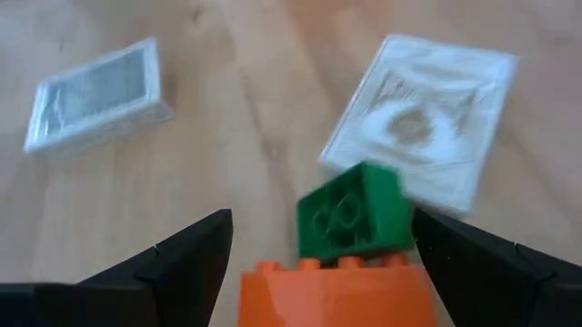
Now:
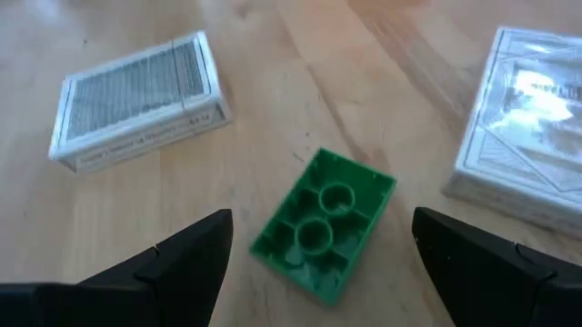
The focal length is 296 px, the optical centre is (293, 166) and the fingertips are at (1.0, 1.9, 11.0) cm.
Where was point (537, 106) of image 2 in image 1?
[393, 107]
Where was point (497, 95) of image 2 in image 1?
[367, 98]
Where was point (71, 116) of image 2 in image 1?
[42, 117]
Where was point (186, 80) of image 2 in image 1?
[134, 84]
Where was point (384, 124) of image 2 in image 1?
[291, 119]
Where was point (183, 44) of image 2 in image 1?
[135, 51]
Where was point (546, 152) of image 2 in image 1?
[387, 145]
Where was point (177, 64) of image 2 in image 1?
[128, 70]
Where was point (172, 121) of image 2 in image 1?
[120, 119]
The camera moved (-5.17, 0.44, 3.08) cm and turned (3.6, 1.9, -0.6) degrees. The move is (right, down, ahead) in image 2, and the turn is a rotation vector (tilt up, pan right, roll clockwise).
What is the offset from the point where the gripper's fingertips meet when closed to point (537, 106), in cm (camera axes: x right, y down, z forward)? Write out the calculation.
In image 1: (393, 107)
Lens distortion: small
Corrected for the turn = (393, 107) rotated by (-3.6, -1.9, 0.6) degrees = (382, 128)
Shift in x = 382 - 537 = -155 px
Pixels from centre = 382 - 293 = 89 px
Depth = (focal length * move right - pixels from centre * move ahead) / shift = (296 * (-5.17) - 89 * 3.08) / (-155) = (-1530.32 - 274.12) / (-155) = -1804.44 / (-155) = 11.6 cm
Right of the camera = (x - centre x) * depth / focal length = (537 - 293) * 11.6 / 296 = 9.6 cm
Down from the camera = (y - centre y) * depth / focal length = (106 - 166) * 11.6 / 296 = -2.4 cm
From the fingertips = (right, down, depth) - fingertips = (9.6, -2.4, 11.6) - (1.0, 1.9, 11.0) = (8.6, -4.3, 0.6) cm
Between the fingers? no
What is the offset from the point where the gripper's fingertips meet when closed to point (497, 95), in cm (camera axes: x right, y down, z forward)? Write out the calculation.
In image 1: (367, 98)
Lens distortion: small
Corrected for the turn = (367, 98) rotated by (-3.6, -1.9, 0.6) degrees = (356, 118)
Shift in x = 356 - 497 = -141 px
Pixels from centre = 356 - 293 = 63 px
Depth = (focal length * move right - pixels from centre * move ahead) / shift = (296 * (-5.17) - 63 * 3.08) / (-141) = (-1530.32 - 194.04) / (-141) = -1724.36 / (-141) = 12.2 cm
Right of the camera ~ 8.6 cm
Down from the camera ~ -3.0 cm
From the fingertips = (right, down, depth) - fingertips = (8.6, -3.0, 12.2) - (1.0, 1.9, 11.0) = (7.6, -4.9, 1.2) cm
Between the fingers? no
